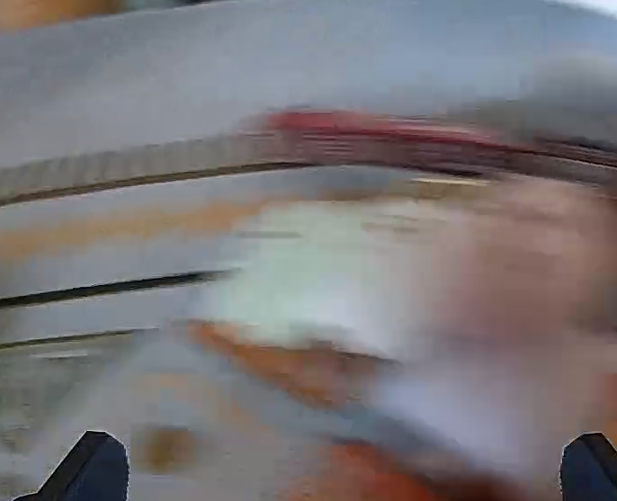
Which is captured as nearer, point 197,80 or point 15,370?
point 15,370

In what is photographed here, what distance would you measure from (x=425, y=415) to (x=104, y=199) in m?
0.157

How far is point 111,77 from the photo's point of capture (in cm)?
26.7

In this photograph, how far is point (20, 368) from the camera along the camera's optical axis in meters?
0.165

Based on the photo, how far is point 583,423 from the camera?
14.0 cm

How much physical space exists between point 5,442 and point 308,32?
0.245m

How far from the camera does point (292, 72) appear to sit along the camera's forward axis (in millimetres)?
285

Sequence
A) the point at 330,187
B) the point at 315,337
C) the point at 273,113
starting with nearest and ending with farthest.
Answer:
the point at 315,337, the point at 330,187, the point at 273,113

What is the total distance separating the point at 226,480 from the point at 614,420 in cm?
11.4

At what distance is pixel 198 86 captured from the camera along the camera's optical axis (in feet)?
0.910

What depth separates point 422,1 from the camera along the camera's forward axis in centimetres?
29.4

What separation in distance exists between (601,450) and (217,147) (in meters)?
0.208

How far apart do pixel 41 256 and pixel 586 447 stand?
0.642 ft

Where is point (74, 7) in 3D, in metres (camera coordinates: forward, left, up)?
(0.249, 0.122, 0.126)

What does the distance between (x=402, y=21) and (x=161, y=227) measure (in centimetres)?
18.3

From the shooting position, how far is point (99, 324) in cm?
18.0

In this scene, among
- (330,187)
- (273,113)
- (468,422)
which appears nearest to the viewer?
(468,422)

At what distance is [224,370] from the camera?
0.559ft

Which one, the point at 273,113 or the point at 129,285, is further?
the point at 273,113

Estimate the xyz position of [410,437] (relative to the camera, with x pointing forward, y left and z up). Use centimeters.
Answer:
(15.6, -3.0, -5.5)

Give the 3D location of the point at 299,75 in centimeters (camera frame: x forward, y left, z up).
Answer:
(28.4, 0.5, 9.3)

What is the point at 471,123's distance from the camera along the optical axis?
0.263m

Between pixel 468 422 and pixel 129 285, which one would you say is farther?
pixel 129 285
